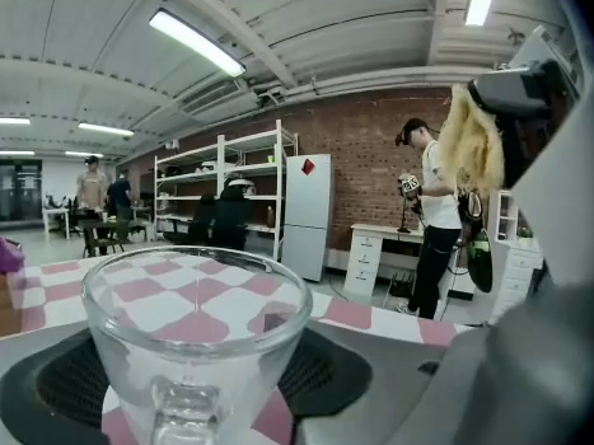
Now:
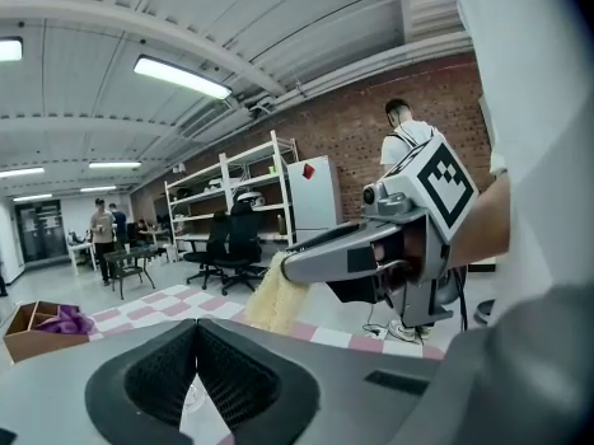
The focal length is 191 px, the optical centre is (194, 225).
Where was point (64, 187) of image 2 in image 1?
[48, 147]
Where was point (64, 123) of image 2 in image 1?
[61, 74]
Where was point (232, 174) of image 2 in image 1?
[227, 159]
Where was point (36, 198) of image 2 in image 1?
[17, 155]
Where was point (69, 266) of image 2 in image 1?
[41, 231]
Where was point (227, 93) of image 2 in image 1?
[240, 71]
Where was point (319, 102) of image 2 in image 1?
[329, 103]
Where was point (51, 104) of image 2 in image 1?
[52, 50]
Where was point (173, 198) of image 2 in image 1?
[161, 175]
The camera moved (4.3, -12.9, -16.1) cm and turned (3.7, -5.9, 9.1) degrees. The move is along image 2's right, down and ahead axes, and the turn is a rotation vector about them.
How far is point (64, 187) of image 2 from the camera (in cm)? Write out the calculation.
In image 1: (48, 147)
Lens distortion: too large to triangulate
Estimated depth ≈ 514.2 cm
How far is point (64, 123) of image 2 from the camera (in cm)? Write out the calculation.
In image 1: (61, 74)
Lens distortion: too large to triangulate
Estimated depth ≈ 244.0 cm
